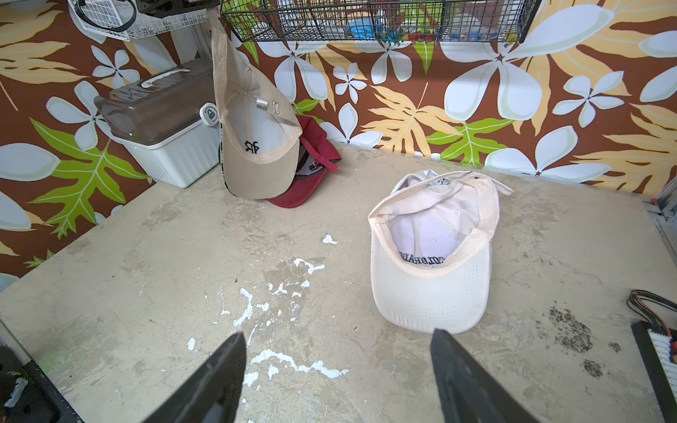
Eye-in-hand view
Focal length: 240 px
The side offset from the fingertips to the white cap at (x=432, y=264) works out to 6.2 in right.
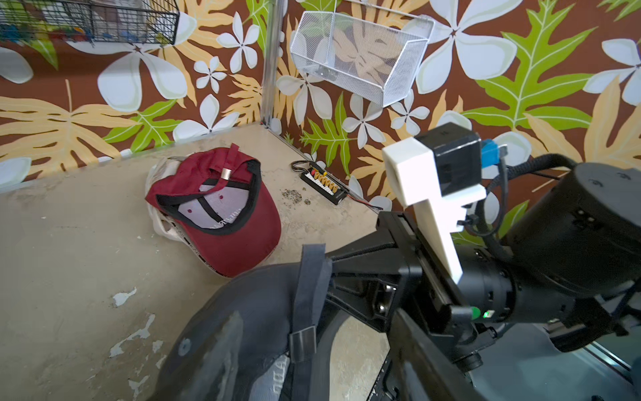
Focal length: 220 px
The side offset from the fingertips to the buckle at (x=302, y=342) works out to 0.4 in left.
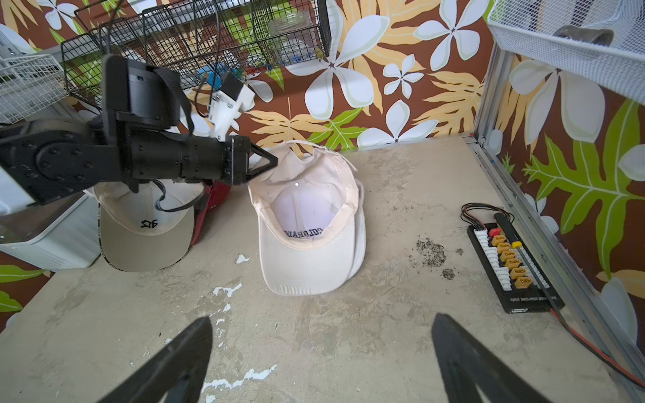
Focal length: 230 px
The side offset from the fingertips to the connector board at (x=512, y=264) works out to 11.4 in right.
